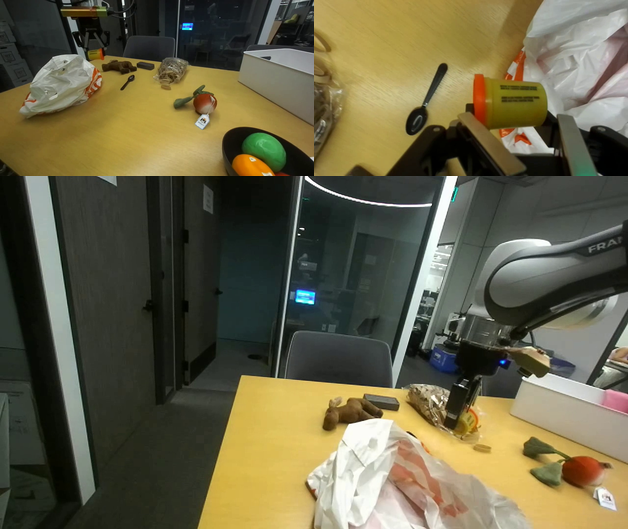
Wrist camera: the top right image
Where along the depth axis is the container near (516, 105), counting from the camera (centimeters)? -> approx. 13.3 cm
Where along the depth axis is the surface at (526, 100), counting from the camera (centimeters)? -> approx. 13.6 cm
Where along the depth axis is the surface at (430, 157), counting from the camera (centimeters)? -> approx. 8.6 cm
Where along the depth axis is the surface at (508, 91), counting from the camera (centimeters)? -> approx. 13.5 cm
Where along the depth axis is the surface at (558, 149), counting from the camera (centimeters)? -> approx. 11.9 cm
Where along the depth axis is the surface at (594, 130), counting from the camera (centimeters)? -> approx. 11.9 cm
